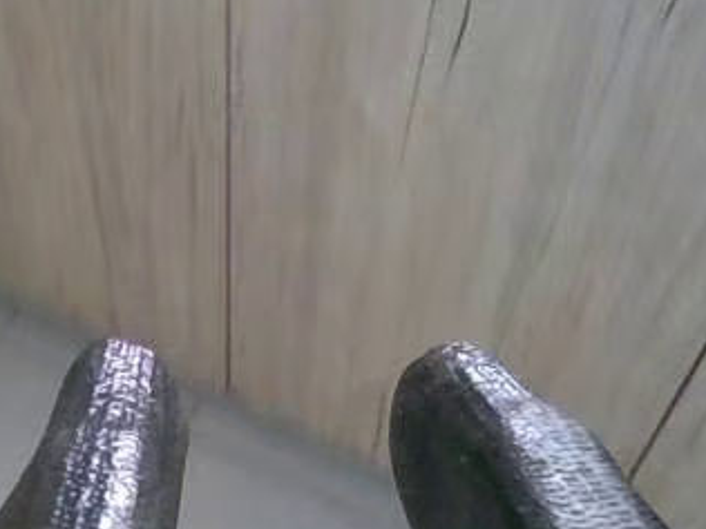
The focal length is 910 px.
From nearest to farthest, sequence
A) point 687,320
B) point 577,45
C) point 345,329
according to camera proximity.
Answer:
point 577,45, point 687,320, point 345,329

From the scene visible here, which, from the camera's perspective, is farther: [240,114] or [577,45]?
[240,114]

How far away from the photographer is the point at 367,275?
0.780 metres

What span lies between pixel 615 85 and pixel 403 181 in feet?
0.567

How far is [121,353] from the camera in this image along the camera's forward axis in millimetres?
91

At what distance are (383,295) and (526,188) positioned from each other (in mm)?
182

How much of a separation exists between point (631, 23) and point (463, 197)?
0.576ft

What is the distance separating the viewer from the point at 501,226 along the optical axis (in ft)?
2.242

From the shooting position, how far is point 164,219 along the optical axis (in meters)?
0.850

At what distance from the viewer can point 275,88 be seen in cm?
69.2

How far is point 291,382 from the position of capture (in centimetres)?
92.6

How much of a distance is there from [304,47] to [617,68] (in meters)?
0.210

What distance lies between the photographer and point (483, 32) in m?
0.591

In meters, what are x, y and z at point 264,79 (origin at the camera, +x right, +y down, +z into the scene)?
(-0.068, -0.141, 0.692)

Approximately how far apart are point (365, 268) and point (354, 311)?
0.186 feet

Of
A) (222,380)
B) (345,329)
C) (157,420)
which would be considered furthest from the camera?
(222,380)

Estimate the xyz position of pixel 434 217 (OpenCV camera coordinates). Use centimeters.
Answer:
(5.9, -3.5, 70.5)

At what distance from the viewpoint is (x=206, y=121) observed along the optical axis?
74.8 centimetres

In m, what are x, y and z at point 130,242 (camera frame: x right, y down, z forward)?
(-0.224, -0.023, 0.895)

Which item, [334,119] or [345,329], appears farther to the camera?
[345,329]

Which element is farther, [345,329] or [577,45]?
[345,329]

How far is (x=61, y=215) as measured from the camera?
914 millimetres

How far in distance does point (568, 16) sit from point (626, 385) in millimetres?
303
